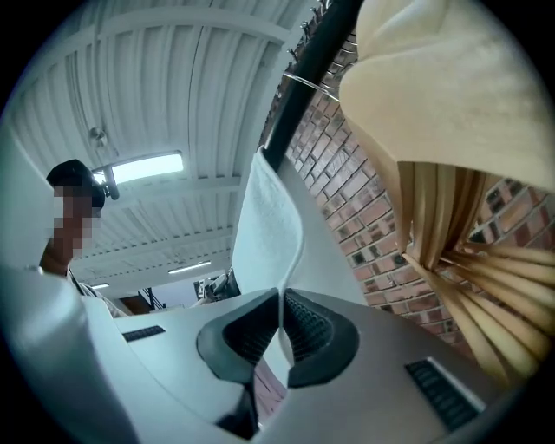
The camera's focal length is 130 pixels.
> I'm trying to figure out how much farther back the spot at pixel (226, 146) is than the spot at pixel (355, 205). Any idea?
roughly 0.88 metres
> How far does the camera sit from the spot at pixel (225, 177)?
roughly 1.71 metres
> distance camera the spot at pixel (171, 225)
roughly 2.00 metres
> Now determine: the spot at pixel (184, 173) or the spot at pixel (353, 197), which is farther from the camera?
the spot at pixel (184, 173)
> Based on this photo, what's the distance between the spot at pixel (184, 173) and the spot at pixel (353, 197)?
roughly 1.82 metres
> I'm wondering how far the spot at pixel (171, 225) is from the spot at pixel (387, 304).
roughly 2.94 metres
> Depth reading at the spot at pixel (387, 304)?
roughly 0.38 metres
